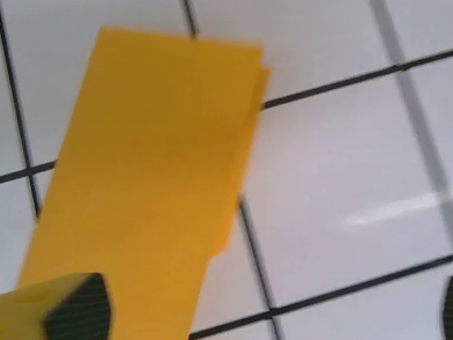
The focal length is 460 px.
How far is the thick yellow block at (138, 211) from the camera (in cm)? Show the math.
Actual size ≈ 9.0 cm
Opposite edges: (51, 183), (225, 239)
Size in pixels = sqrt((225 - 51)^2 + (239 - 183)^2) = 183 px
Depth = focal length * actual size / size in pixels = 460 * 9.0 / 183 = 22.6 cm
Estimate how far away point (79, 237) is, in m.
0.218
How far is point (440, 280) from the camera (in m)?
0.225
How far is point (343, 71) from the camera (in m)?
0.242
